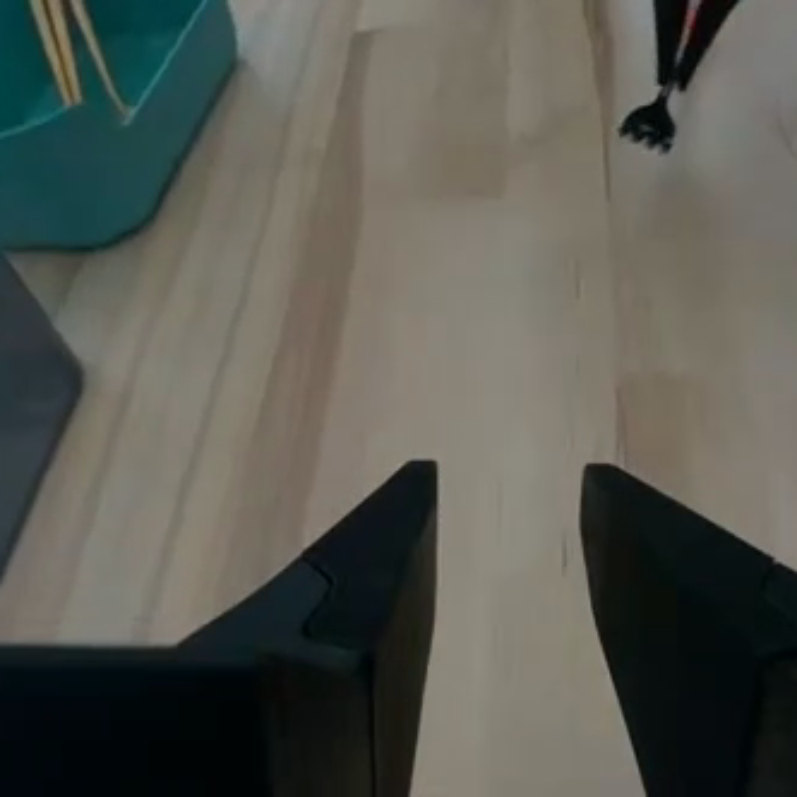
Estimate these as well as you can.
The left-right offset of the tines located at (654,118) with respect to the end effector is 3 in to the right.
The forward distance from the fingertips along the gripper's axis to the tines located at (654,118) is 10 in.
